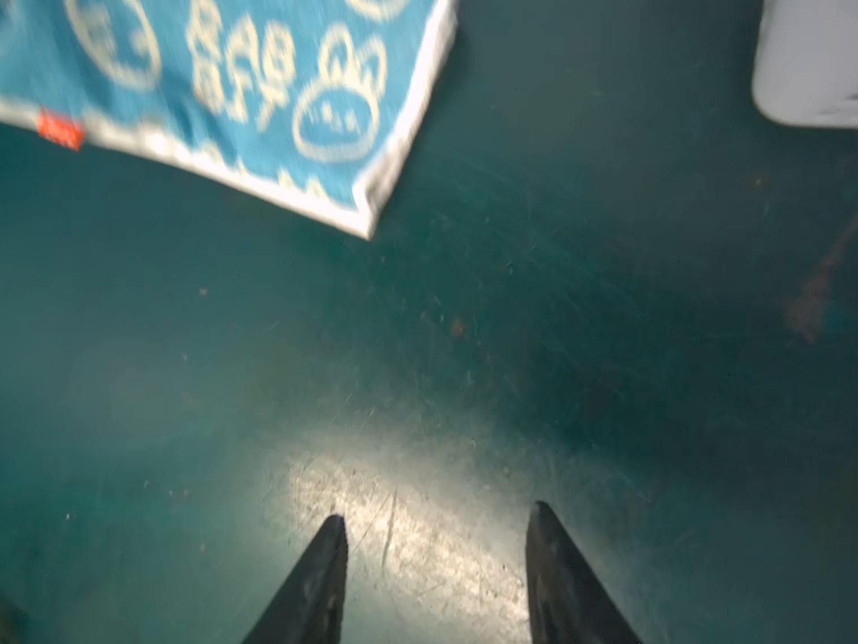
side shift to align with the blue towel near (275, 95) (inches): left: 3.1
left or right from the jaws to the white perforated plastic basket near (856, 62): right
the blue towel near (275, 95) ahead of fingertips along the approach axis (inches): 7.2
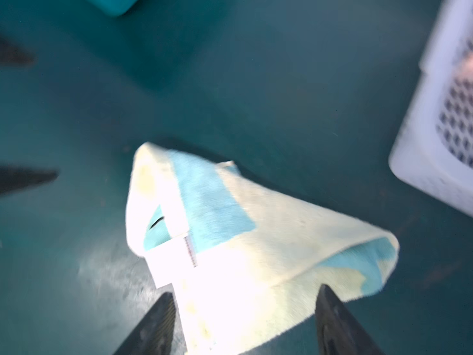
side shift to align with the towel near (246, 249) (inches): right: 0.4
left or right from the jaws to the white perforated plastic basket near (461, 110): right
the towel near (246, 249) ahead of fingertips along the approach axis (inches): 2.9
